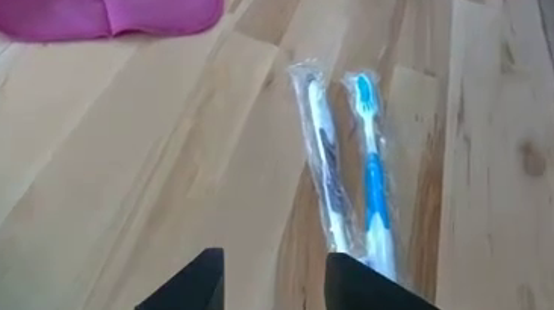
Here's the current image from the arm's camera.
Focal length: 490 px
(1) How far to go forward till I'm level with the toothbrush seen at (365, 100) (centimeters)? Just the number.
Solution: 24.0
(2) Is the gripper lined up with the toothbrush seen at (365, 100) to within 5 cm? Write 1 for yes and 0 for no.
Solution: 0
